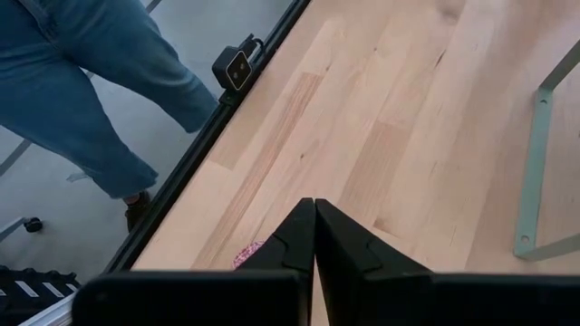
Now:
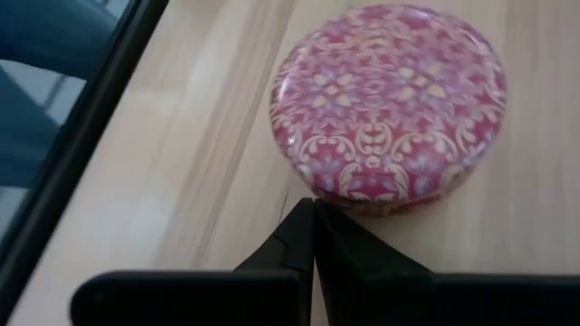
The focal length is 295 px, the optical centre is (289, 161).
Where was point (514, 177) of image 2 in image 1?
hidden
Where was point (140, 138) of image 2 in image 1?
[210, 186]
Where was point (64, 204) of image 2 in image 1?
[172, 205]
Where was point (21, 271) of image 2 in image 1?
[151, 228]
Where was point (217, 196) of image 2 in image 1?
[238, 219]
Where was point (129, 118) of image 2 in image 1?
[206, 175]
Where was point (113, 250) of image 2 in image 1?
[193, 229]
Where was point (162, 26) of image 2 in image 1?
[227, 135]
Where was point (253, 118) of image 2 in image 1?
[257, 192]
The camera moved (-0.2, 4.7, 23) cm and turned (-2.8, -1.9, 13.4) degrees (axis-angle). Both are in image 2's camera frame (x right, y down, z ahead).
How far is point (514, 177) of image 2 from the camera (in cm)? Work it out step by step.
Match in image 1: hidden, so can't triangulate
Depth ≈ 9.7 cm
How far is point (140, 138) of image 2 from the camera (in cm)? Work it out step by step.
Match in image 1: (210, 186)
Lens distortion: small
Without the rotation = (210, 186) rotated by (2.8, 1.9, -13.4) degrees = (227, 188)
Parallax in x = 227 - 140 = 87 px
Pixels from centre = 227 - 289 = -62 px
Depth = (focal length · move right - pixels from centre · move ahead) / parallax = (295 · (-0.2) - (-62) · 23) / 87 = (-59 - (-1426)) / 87 = 1367 / 87 = 15.7 cm
